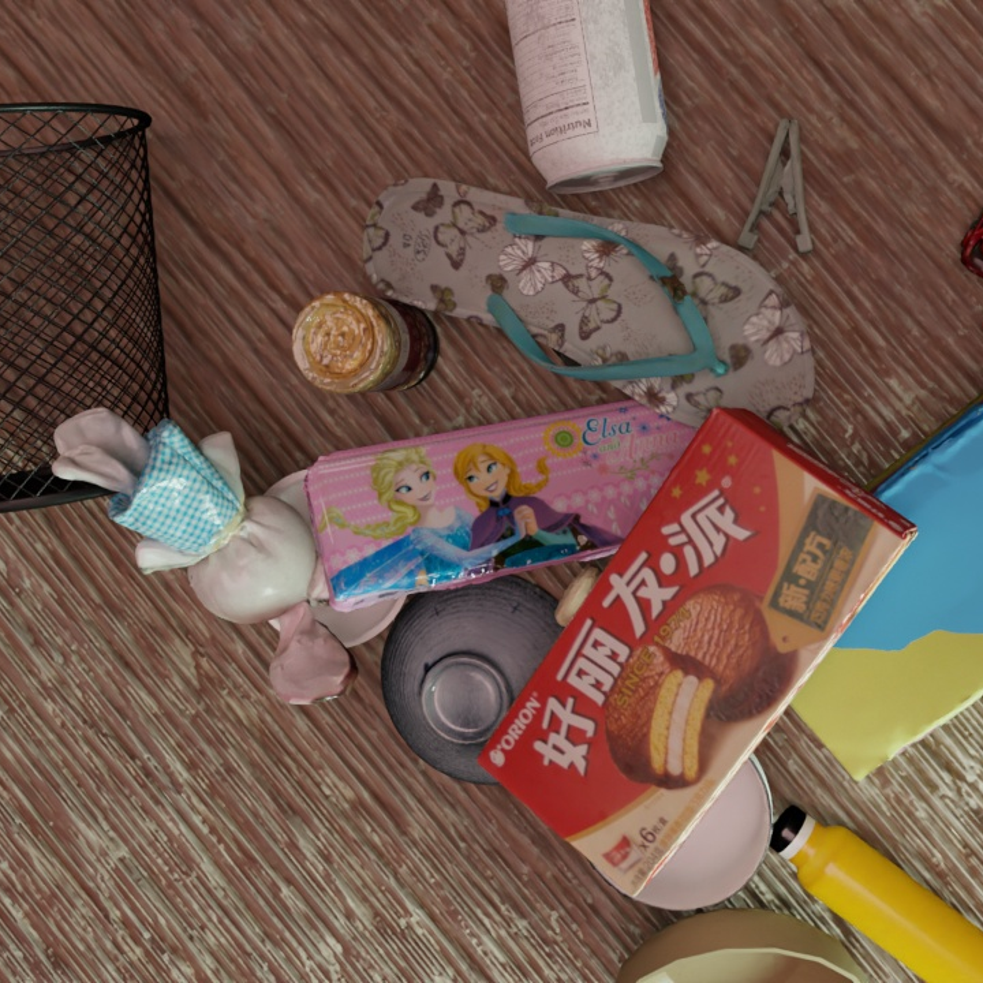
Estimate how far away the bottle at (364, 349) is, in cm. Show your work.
Edge pixels: (291, 340), (438, 340)
Real span ≈ 8.5 cm
Span in the image = 438 − 291 = 147 px
Focal length ≈ 1250 px
Depth = focal length × real span ÷ span in the image = 1250 × 8.5 ÷ 147 = 72.3 cm
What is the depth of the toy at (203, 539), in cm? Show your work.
Edge pixels: (86, 410), (345, 690)
Real span ≈ 21.5 cm
Span in the image = √((345 − 86)² + (690 − 410)²) = 381 px
Depth = focal length × real span ÷ span in the image = 1250 × 21.5 ÷ 381 = 70.5 cm
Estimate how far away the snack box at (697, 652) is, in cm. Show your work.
Edge pixels: (820, 464), (549, 827)
Real span ≈ 23.5 cm
Span in the image = √((820 − 549)² + (827 − 464)²) = 453 px
Depth = focal length × real span ÷ span in the image = 1250 × 23.5 ÷ 453 = 64.8 cm
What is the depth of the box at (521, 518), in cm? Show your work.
Edge pixels: (310, 515), (693, 436)
Real span ≈ 21.9 cm
Span in the image = √((693 − 310)² + (515 − 436)²) = 391 px
Depth = focal length × real span ÷ span in the image = 1250 × 21.9 ÷ 391 = 70.0 cm
